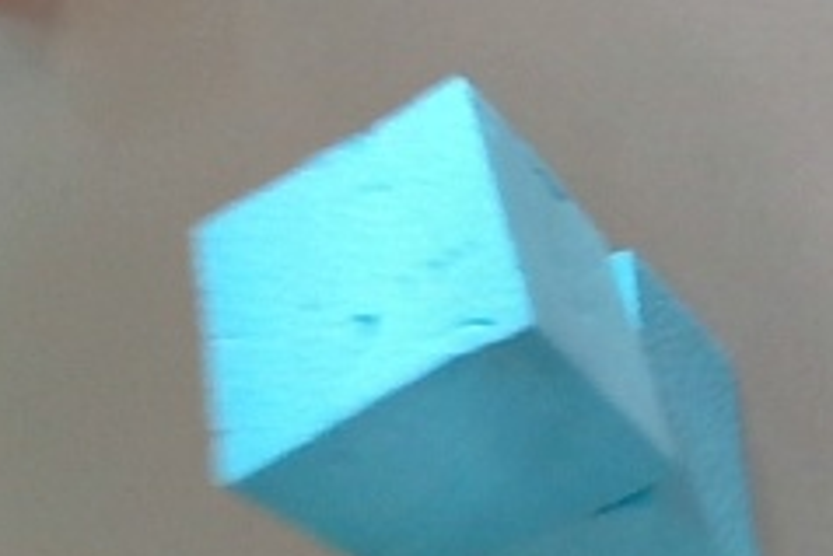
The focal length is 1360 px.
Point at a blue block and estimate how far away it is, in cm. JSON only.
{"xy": [428, 375], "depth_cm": 21.2}
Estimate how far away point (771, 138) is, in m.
0.361
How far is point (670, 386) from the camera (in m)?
0.289
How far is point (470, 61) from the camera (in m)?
0.428
